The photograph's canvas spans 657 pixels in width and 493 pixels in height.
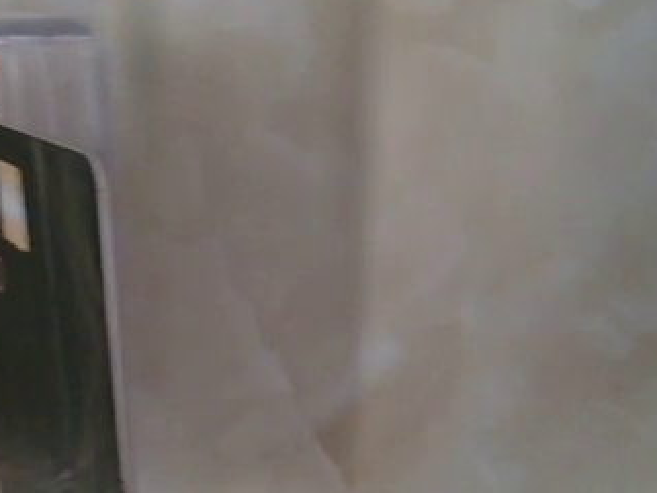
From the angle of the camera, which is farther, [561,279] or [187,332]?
[561,279]

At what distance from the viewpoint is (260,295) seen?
0.161 m

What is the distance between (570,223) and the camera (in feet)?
0.587

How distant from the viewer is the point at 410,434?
7.19 inches

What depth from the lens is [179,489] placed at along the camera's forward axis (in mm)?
168

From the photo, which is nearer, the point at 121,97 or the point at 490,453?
the point at 121,97

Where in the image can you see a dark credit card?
(46, 354)

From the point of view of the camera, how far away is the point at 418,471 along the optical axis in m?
0.187

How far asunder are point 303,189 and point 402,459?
6.9cm

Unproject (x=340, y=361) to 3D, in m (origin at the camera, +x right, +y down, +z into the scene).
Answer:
(0.002, 0.024, 0.171)

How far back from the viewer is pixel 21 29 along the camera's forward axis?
132 millimetres

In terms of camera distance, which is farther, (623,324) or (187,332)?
(623,324)

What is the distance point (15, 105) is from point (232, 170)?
4.1 centimetres

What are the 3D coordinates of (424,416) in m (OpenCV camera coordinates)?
(0.021, 0.038, 0.183)

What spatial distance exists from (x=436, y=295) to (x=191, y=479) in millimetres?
65

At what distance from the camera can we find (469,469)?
191 mm

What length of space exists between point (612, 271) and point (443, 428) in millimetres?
50

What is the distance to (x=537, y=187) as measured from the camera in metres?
0.174
